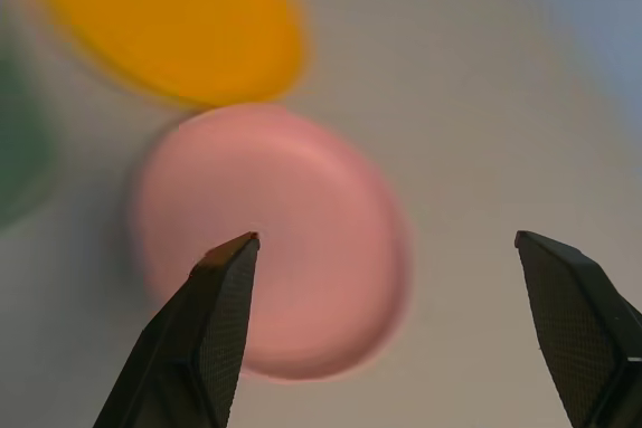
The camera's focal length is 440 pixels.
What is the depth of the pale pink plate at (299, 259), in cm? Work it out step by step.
Real size ≈ 19.5 cm
Opposite edges: (157, 146), (391, 333)
Apparent size = sqrt((391 - 157)^2 + (333 - 146)^2) = 300 px
Depth = focal length * real size / apparent size = 440 * 19.5 / 300 = 28.6 cm
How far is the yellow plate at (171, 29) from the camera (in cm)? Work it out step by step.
Real size ≈ 17.1 cm
Opposite edges: (73, 29), (300, 29)
Apparent size = 300 - 73 = 227 px
Depth = focal length * real size / apparent size = 440 * 17.1 / 227 = 33.1 cm
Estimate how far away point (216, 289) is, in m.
0.093
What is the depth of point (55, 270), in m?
0.220
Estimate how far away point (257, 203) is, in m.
0.300
